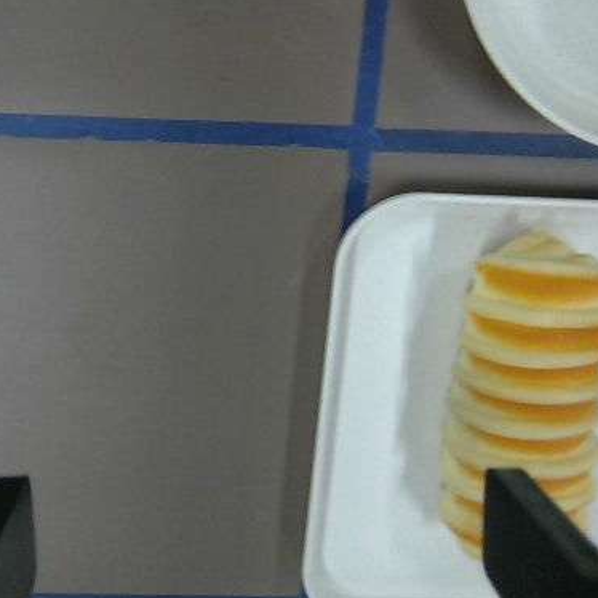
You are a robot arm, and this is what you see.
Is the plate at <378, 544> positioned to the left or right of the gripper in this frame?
Right.
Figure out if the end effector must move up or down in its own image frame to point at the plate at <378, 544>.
Down.
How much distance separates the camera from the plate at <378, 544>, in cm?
36.3 cm.
